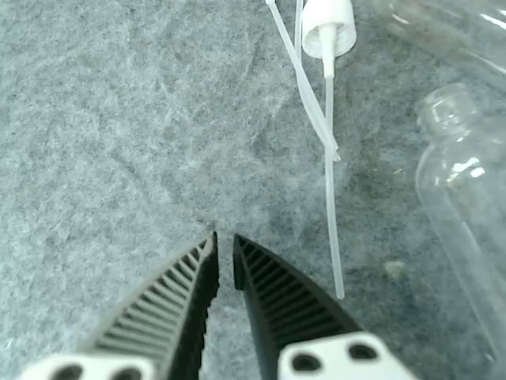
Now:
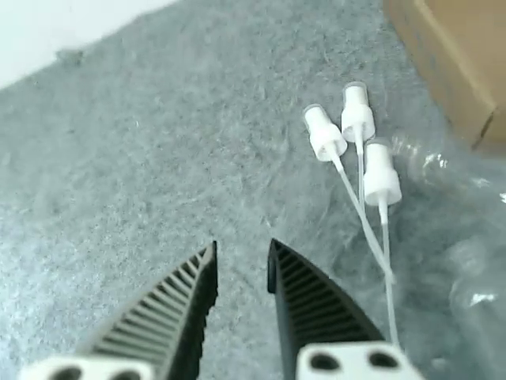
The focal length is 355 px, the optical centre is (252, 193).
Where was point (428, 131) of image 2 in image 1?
out of view
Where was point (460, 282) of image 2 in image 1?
[430, 154]
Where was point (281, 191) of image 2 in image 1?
[186, 43]
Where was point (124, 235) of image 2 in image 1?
out of view
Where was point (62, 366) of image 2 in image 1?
on the gripper
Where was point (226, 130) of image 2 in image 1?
out of view
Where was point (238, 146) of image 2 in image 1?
out of view
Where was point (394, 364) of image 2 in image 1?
on the gripper
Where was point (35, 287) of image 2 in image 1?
out of view
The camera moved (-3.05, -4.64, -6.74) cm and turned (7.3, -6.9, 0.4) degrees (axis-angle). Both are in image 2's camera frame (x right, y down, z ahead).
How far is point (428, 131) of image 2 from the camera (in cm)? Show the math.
Match in image 1: out of view, so can't triangulate
Depth ≈ 22.7 cm
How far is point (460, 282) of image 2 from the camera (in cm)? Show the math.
Match in image 1: (430, 154)
Lens distortion: small
With the camera's turn undone = (430, 154) rotated by (-7.3, 6.9, -0.4) degrees = (486, 197)
Shift in y = 197 - 282 = -85 px
Pixels from centre = 197 - 193 = 4 px
Depth = (focal length × move down - pixels from centre × move ahead) / shift = (355 × (-4.64) - 4 × (-6.74)) / (-85) = (-1647.2 - (-26.96)) / (-85) = -1620.24 / (-85) = 19.1 cm
